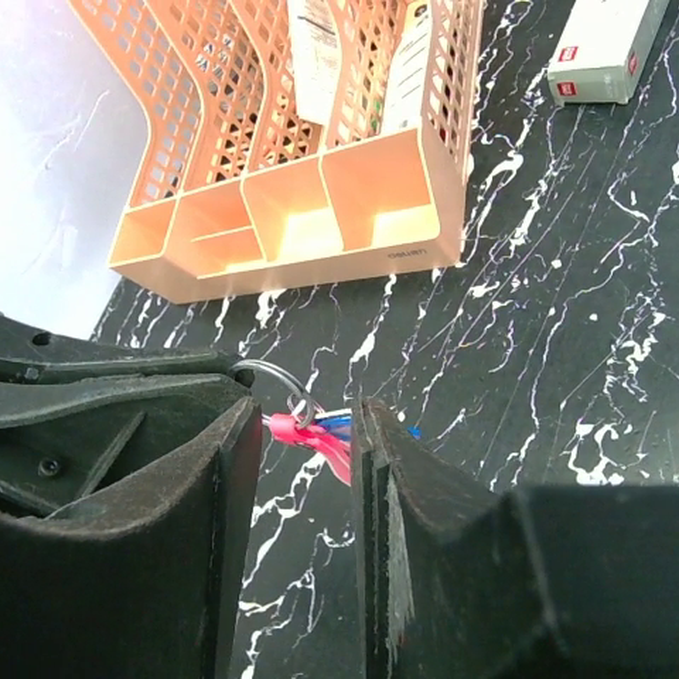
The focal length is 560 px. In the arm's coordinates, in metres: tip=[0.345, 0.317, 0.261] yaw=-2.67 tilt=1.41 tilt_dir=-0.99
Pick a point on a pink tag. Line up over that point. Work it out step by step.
Pink tag: pixel (313, 437)
Spot straight below the gripper: (542, 534)
Offset right in the picture ≈ -0.017 m
Offset up in the picture ≈ 0.003 m
Picture right, in the arm's axes = (cos(yaw), sin(yaw)) = (cos(-2.67), sin(-2.67)) = (-0.891, -0.454)
Picture up, in the arm's axes = (-sin(yaw), cos(yaw)) = (0.454, -0.891)
Move = offset right × picture right + offset up × picture up = -0.017 × (-0.891, -0.454) + 0.003 × (0.454, -0.891) = (0.017, 0.005) m
New position = tip + move = (0.345, 0.317) + (0.017, 0.005) = (0.362, 0.322) m
Distance to move = √(0.017² + 0.005²) = 0.018 m
Lined up before the move (within 0.02 m)? 0.018 < 0.02, so yes
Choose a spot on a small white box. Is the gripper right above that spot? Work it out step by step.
Small white box: pixel (606, 43)
Spot straight below the gripper: (542, 534)
Offset right in the picture ≈ 0.117 m
Offset up in the picture ≈ 0.313 m
Picture right, in the arm's axes = (cos(yaw), sin(yaw)) = (cos(-2.67), sin(-2.67)) = (-0.891, -0.454)
Picture up, in the arm's axes = (-sin(yaw), cos(yaw)) = (0.454, -0.891)
Move = offset right × picture right + offset up × picture up = 0.117 × (-0.891, -0.454) + 0.313 × (0.454, -0.891) = (0.038, -0.332) m
New position = tip + move = (0.345, 0.317) + (0.038, -0.332) = (0.383, -0.015) m
Distance to move = √(0.038² + (-0.332)²) = 0.334 m
Lined up (within 0.02 m)? 0.334 ≥ 0.02, so no
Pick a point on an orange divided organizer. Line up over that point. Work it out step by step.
Orange divided organizer: pixel (253, 198)
Spot straight below the gripper: (542, 534)
Offset right in the picture ≈ -0.164 m
Offset up in the picture ≈ 0.278 m
Picture right, in the arm's axes = (cos(yaw), sin(yaw)) = (cos(-2.67), sin(-2.67)) = (-0.891, -0.454)
Picture up, in the arm's axes = (-sin(yaw), cos(yaw)) = (0.454, -0.891)
Move = offset right × picture right + offset up × picture up = -0.164 × (-0.891, -0.454) + 0.278 × (0.454, -0.891) = (0.272, -0.173) m
New position = tip + move = (0.345, 0.317) + (0.272, -0.173) = (0.617, 0.144) m
Distance to move = √(0.272² + (-0.173)²) = 0.322 m
Lined up before the move (within 0.02 m)? 0.322 ≥ 0.02, so no
